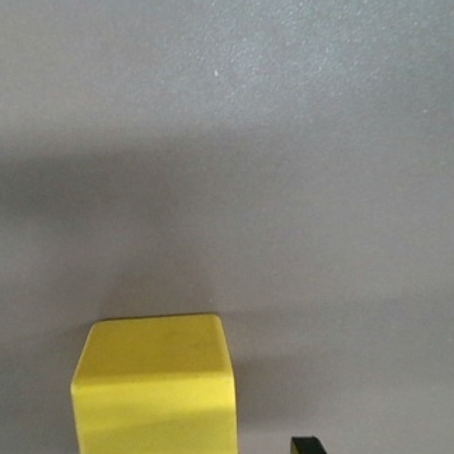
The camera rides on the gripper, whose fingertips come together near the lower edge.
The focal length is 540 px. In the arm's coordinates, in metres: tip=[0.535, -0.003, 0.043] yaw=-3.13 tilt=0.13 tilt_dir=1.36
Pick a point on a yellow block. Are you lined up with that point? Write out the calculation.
Yellow block: pixel (153, 388)
Where the gripper would land: (133, 435)
Gap right in the image: about 0.007 m
Gap up in the image: about 0.016 m
Image right, in the arm's axes = (cos(yaw), sin(yaw)) = (cos(-3.13), sin(-3.13)) = (-1.000, -0.012)
Image up, in the arm's axes = (-sin(yaw), cos(yaw)) = (0.012, -1.000)
Move = gap right * image right + gap up * image up = 0.007 * (-1.000, -0.012) + 0.016 * (0.012, -1.000) = (-0.007, -0.016) m
New position = tip + move = (0.535, -0.003) + (-0.007, -0.016) = (0.528, -0.019) m
Length of the move = sqrt((-0.007)^2 + (-0.016)^2) = 0.017 m
Lined up (within 0.02 m)? 0.017 < 0.02, so yes
